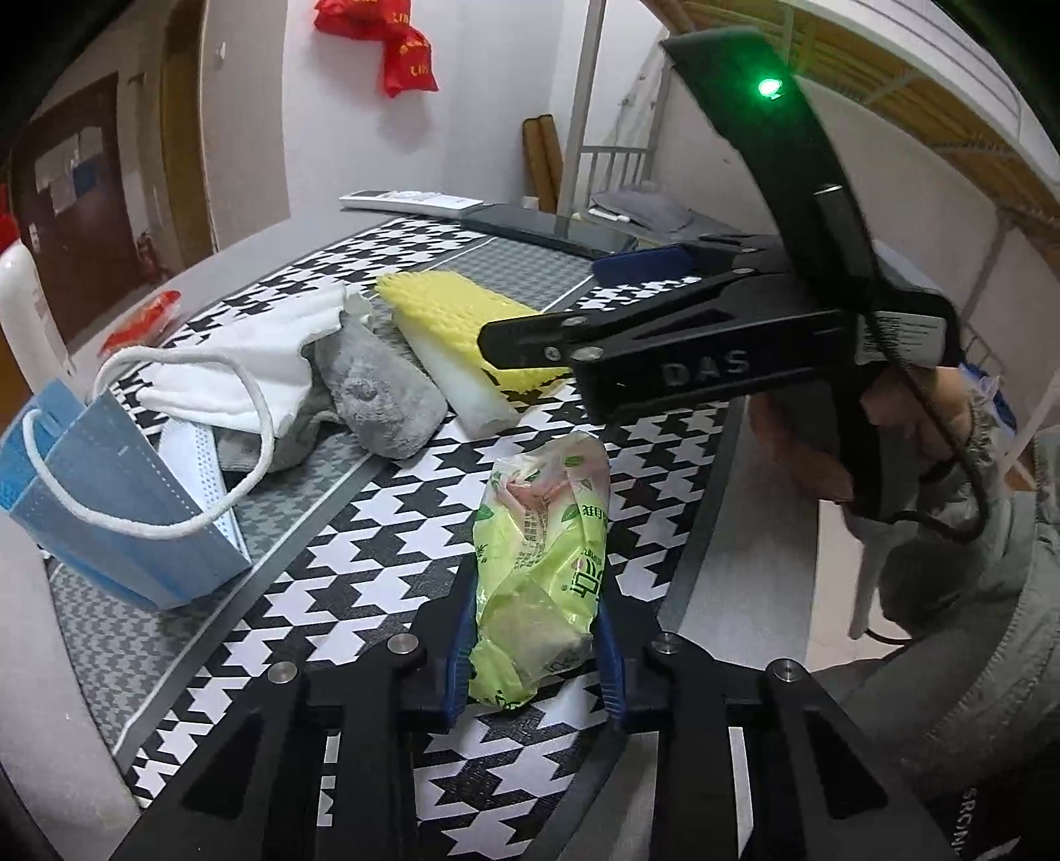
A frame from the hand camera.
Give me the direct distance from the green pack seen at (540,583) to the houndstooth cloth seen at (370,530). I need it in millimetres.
Best guess: 72 millimetres.
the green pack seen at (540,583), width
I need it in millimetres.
My estimate is 33 millimetres.
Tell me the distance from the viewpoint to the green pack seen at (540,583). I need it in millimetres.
I'd estimate 96 millimetres.
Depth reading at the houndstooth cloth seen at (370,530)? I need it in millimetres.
The camera is 136 millimetres from the houndstooth cloth seen at (370,530).
